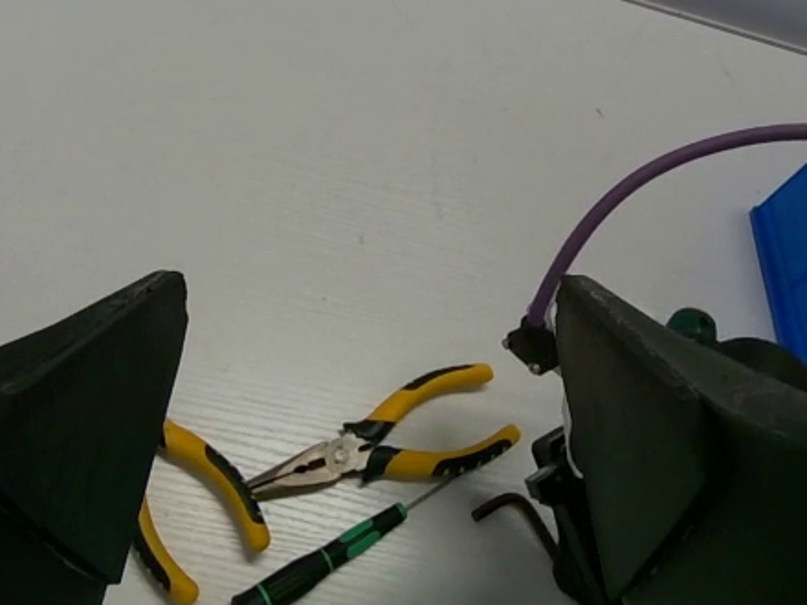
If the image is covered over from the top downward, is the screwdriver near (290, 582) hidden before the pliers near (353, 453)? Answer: No
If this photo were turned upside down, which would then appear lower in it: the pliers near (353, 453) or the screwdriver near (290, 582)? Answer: The pliers
